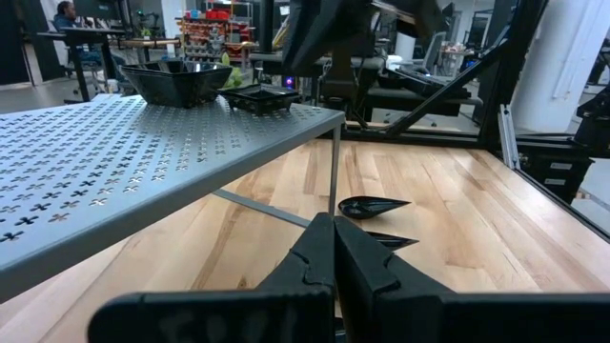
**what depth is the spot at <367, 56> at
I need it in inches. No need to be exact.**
39 in

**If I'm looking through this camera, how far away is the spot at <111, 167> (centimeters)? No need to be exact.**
18 cm

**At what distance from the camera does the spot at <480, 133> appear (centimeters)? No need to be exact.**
69 cm

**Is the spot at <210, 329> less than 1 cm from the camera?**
no

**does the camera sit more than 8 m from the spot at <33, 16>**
no

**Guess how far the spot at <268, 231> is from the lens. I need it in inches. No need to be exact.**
16 in

